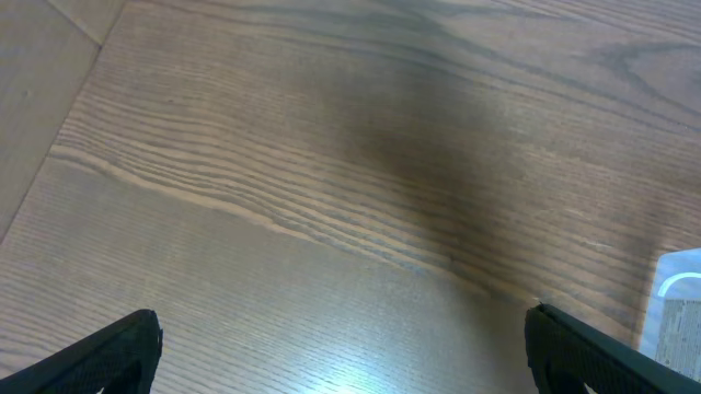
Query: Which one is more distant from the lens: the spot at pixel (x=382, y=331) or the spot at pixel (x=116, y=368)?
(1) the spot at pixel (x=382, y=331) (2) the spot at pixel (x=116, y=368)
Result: (1) the spot at pixel (x=382, y=331)
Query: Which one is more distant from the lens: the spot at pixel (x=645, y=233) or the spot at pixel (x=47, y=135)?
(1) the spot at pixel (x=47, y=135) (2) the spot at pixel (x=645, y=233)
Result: (1) the spot at pixel (x=47, y=135)
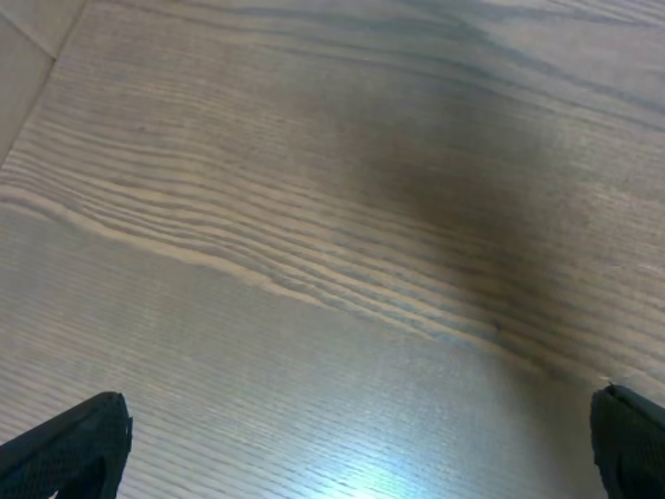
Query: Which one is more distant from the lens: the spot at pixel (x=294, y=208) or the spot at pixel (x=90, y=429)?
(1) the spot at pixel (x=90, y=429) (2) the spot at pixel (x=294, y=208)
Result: (2) the spot at pixel (x=294, y=208)
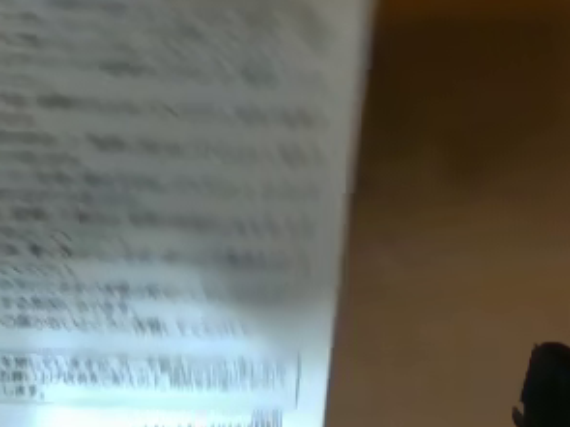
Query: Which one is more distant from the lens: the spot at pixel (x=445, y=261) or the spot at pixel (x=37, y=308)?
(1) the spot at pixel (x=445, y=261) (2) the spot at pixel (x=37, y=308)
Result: (1) the spot at pixel (x=445, y=261)
